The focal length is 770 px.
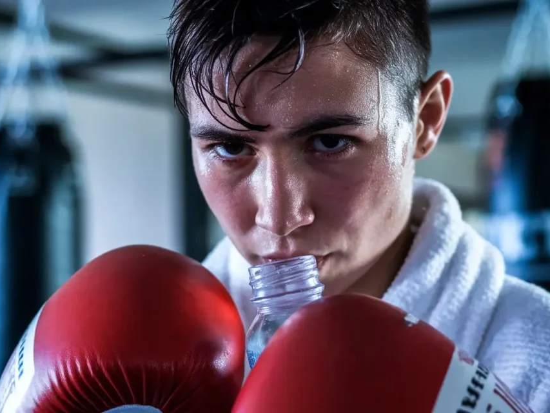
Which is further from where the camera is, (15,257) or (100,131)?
(100,131)

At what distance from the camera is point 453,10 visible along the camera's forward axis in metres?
3.04

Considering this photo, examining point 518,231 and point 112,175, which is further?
point 112,175

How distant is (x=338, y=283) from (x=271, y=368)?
0.30 m

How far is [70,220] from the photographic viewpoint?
351cm

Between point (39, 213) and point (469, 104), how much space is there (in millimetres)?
5214

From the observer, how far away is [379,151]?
0.83m

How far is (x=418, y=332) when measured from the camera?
60 cm

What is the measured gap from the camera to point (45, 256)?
333cm

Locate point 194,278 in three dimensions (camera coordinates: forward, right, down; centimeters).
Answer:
(75, -8, 7)

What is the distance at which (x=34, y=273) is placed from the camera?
3268 mm

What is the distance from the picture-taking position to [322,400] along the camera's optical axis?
1.82ft

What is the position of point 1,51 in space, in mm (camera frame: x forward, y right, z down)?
(5278, -1847, -1048)

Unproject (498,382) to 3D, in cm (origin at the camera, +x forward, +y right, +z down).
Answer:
(61, 18, 14)

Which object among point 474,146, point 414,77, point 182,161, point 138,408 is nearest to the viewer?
point 138,408

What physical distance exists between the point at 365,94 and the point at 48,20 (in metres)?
3.84

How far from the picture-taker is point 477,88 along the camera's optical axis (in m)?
7.27

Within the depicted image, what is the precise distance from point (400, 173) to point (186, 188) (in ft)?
12.8

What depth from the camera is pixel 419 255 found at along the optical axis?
3.19ft

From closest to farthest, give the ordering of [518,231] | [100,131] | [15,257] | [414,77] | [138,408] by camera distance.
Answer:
[138,408] → [414,77] → [518,231] → [15,257] → [100,131]

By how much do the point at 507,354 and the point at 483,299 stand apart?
3.2 inches

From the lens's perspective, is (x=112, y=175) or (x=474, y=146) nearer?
(x=112, y=175)

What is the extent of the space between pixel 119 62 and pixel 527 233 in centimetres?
216
